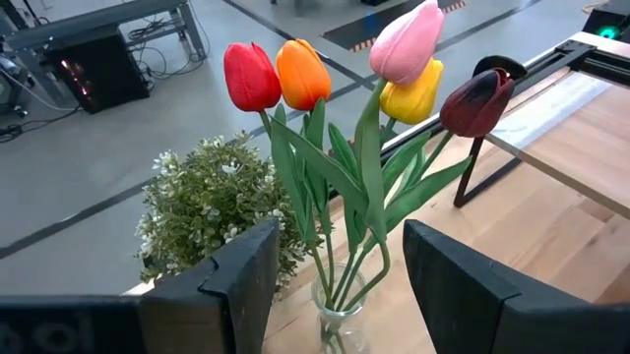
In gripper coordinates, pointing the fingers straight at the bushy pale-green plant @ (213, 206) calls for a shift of 10 cm to the left and 6 cm down.
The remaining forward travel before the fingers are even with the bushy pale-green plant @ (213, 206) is 14 cm.
